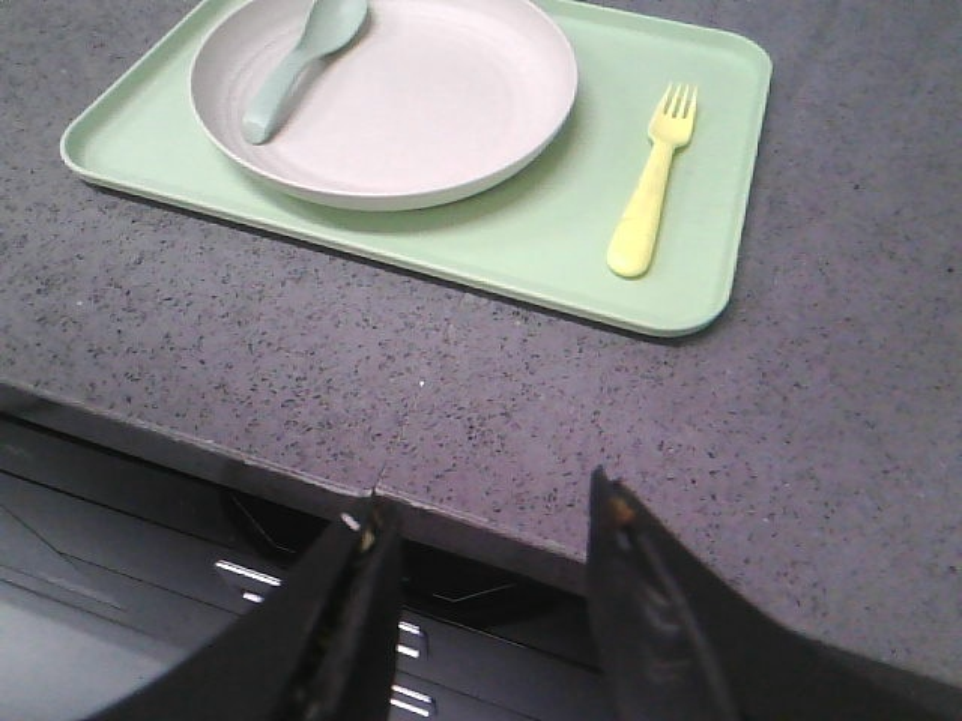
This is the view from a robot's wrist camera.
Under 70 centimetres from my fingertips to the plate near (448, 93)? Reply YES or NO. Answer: YES
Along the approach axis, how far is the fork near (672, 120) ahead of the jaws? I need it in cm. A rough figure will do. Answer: about 38 centimetres
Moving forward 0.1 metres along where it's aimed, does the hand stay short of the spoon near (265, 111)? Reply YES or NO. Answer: YES
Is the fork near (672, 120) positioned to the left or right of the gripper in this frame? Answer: right
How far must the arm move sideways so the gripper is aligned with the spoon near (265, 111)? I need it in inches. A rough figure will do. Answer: left by 5 inches
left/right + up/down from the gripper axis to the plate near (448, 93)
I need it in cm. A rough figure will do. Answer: left by 2 centimetres; up by 5 centimetres
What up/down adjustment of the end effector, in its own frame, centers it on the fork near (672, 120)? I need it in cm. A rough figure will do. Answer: up by 4 centimetres
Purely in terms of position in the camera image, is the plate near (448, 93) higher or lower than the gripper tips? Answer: higher
